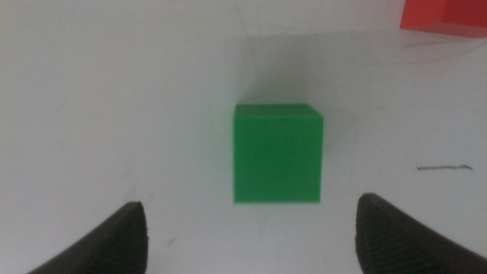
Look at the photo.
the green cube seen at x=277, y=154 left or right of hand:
Right
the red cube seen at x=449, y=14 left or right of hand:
Right
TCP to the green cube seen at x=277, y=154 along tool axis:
6.9 cm
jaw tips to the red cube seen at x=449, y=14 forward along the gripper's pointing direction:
8.7 cm
